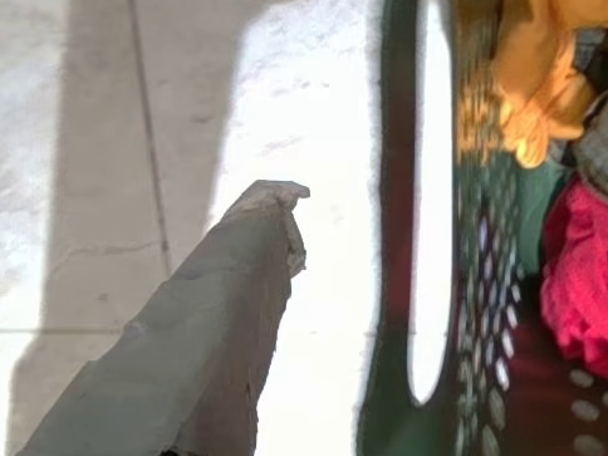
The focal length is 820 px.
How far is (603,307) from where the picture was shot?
0.388 metres

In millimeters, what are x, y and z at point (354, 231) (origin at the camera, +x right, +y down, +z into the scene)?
(34, 2, 533)

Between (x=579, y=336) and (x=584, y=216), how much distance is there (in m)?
0.065

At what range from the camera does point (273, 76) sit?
515 millimetres

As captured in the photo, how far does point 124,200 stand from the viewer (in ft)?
1.809

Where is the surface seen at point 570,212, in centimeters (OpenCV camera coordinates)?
(13.3, -0.8, 39.7)

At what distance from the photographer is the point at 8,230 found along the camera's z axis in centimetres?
56.6

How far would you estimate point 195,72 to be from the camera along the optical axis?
0.521 meters

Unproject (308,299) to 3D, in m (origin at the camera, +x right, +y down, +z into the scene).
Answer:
(0.005, 0.048, 0.554)

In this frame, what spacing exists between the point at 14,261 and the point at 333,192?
0.211 m

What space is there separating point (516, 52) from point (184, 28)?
0.241m

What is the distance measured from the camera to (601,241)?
1.252 feet

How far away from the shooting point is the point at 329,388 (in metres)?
0.571

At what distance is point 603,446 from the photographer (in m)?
0.351

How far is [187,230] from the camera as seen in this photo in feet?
1.809
